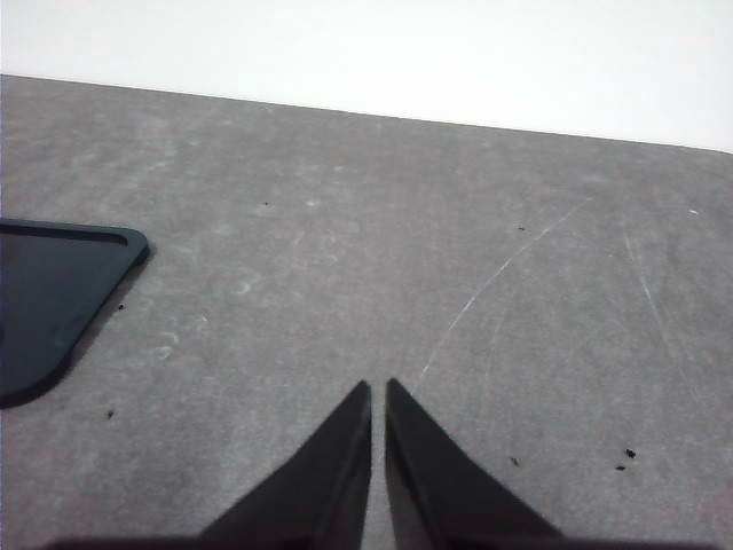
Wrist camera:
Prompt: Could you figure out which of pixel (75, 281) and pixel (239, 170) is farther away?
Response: pixel (239, 170)

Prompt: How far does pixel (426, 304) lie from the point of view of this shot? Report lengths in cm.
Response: 35.1cm

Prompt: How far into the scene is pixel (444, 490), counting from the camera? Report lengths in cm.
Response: 7.6cm

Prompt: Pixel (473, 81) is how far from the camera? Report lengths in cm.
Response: 65.9cm

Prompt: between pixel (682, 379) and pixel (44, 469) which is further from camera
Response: pixel (682, 379)

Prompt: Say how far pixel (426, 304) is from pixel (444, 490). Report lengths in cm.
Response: 27.7cm

